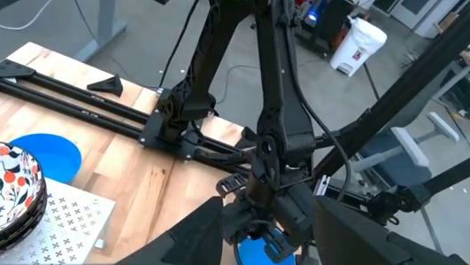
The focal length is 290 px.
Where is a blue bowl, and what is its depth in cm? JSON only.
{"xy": [56, 151], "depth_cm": 53.6}
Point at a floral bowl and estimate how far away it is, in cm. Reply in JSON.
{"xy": [0, 173], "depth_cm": 31.1}
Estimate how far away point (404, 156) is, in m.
1.586
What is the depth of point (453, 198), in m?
2.878
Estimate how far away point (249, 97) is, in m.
2.610
